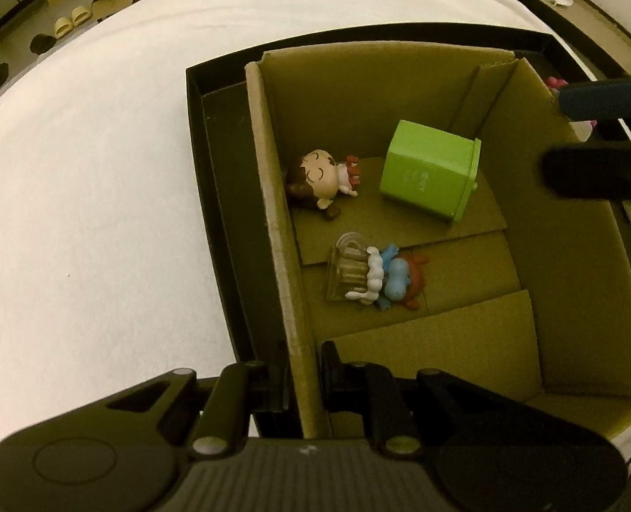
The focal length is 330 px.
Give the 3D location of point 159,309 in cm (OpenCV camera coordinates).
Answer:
(-10.2, 3.5, 19.8)

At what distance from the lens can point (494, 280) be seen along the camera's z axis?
19.4cm

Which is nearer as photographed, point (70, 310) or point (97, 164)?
point (70, 310)

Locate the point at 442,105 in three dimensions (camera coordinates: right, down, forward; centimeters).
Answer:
(7.8, -9.3, 17.7)

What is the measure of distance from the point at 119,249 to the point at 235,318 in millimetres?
114

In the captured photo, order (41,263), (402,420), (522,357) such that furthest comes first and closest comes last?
(41,263)
(522,357)
(402,420)

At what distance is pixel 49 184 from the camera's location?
0.23 m

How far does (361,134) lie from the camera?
19.2 centimetres

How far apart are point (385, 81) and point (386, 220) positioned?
8.5 centimetres

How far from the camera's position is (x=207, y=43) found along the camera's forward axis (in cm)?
27.6

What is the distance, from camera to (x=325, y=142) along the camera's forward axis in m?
0.19

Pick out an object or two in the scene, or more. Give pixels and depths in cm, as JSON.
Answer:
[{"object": "green toy bin", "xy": [429, 174], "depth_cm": 16.5}, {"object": "white bed", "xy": [90, 196], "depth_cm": 22.5}, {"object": "black tray", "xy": [219, 161], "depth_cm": 22.9}, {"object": "open cardboard box", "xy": [276, 223], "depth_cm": 10.4}]

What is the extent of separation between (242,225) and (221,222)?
0.01 metres

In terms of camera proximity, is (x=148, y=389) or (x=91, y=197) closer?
(x=148, y=389)

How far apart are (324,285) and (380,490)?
150mm

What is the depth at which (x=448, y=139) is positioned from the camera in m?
0.17

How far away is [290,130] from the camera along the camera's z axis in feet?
0.58

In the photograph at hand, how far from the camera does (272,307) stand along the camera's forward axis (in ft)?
0.64
